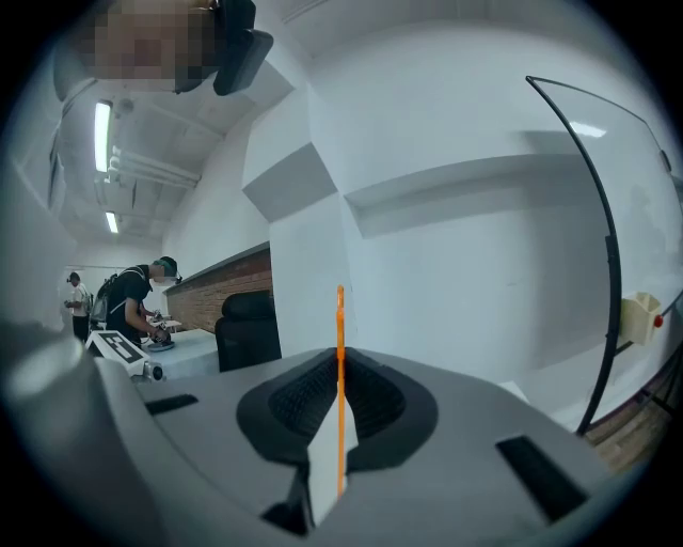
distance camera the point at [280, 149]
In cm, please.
51.6 centimeters.
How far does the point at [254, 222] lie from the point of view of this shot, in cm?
90.1 centimeters.
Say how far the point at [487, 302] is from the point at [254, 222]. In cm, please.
122.9 centimeters.
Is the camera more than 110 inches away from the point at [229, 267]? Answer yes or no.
No.
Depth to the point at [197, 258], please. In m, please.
1.415 meters.
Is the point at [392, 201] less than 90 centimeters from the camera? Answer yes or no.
Yes.
